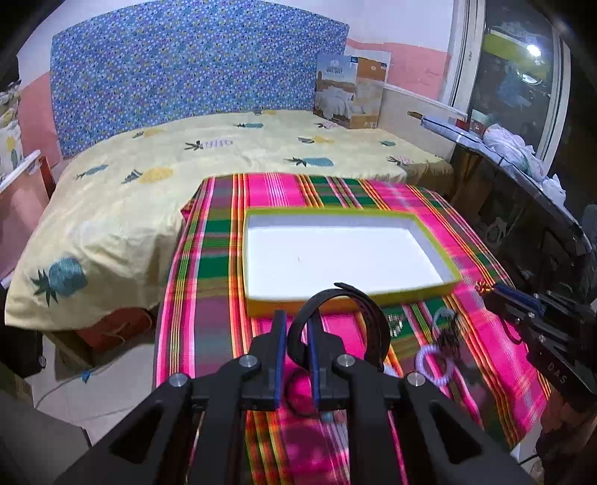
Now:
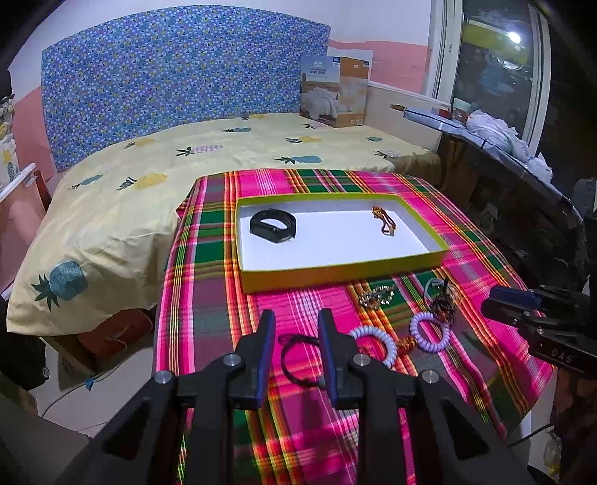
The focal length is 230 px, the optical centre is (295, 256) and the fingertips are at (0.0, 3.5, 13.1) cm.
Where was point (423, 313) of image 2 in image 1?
[429, 346]
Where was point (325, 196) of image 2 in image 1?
[339, 211]
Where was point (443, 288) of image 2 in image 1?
[452, 321]
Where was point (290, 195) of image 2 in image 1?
[301, 208]
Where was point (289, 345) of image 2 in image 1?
[293, 378]
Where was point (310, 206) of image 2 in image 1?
[322, 221]
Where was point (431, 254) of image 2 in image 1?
[444, 285]
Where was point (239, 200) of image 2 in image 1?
[248, 208]
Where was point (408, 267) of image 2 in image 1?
[419, 296]
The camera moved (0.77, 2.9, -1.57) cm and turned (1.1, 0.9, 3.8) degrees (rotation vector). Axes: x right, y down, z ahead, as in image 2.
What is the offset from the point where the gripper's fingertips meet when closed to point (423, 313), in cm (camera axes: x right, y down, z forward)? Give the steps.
Same point in image 1: (429, 346)
Lens distortion: too large to triangulate
Estimated depth ≈ 22.3 cm
Right of the camera ≈ 14.3 cm
Down from the camera ≈ 6.5 cm
From the fingertips = (right, down, depth) - fingertips = (14.3, 6.5, 22.3) - (0.0, 3.5, 13.1) = (14.3, 3.0, 9.2) cm
Between the fingers? no
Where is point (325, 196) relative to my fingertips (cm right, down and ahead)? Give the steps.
Same point in image 1: (339, 211)
Lens distortion: small
Without the rotation = (339, 211) rotated by (-1.1, -0.9, -3.8) degrees = (332, 213)
Shift in y = 213 - 196 = 17 px
Pixels from centre = 213 - 256 = -43 px
Depth = (focal length * move down - pixels from centre * move ahead) / shift = (230 * 2.9 - (-43) * (-1.57)) / 17 = (667 - 67.51) / 17 = 599.49 / 17 = 35.3 cm
Right of the camera ≈ 4.8 cm
Down from the camera ≈ -9.4 cm
From the fingertips = (right, down, depth) - fingertips = (4.8, -9.4, 35.3) - (0.0, 3.5, 13.1) = (4.8, -12.9, 22.2) cm
Between the fingers? no
